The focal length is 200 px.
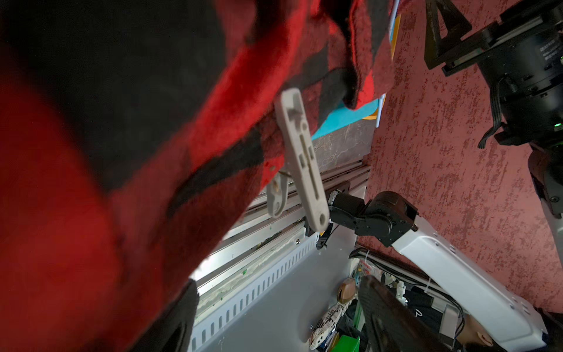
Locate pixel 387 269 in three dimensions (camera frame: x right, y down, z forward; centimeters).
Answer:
(35.8, 29.5, 65.4)

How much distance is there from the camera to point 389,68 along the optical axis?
0.12 meters

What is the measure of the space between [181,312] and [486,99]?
0.72m

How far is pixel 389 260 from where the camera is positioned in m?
0.66

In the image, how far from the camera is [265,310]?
1.054 ft

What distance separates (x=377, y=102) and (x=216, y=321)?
29.0 cm

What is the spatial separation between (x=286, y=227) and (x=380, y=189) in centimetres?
46.5

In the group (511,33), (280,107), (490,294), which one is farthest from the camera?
(490,294)

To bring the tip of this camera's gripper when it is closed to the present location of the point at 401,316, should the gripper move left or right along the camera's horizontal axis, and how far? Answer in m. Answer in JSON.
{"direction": "right", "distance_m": 0.042}

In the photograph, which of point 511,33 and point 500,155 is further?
point 500,155

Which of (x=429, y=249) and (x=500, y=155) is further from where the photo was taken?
(x=500, y=155)

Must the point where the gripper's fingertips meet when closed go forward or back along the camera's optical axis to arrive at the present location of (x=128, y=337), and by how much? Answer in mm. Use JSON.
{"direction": "back", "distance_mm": 43}

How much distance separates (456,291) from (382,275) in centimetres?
62.4

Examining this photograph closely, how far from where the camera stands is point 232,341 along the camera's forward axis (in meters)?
0.27

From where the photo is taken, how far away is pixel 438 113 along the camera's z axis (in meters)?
0.54

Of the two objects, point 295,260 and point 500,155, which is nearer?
point 295,260

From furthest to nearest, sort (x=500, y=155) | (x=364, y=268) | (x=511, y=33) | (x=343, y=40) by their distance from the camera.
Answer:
(x=364, y=268) > (x=500, y=155) > (x=511, y=33) > (x=343, y=40)

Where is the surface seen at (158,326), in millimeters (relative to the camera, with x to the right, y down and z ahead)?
(-40, 47, 66)

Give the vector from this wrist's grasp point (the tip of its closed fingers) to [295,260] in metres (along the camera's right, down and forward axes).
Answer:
(0.029, 0.098, 0.271)

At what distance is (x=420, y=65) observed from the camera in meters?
0.55

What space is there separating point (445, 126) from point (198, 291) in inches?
26.56

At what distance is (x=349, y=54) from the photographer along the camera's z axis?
9.4 centimetres

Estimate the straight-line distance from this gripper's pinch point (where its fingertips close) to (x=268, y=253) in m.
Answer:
0.21

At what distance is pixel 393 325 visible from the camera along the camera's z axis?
0.07m

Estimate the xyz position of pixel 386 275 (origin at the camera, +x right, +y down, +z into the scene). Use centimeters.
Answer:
(45.5, 39.8, 83.4)

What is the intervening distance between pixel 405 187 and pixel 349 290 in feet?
1.21

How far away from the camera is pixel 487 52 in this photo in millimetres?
212
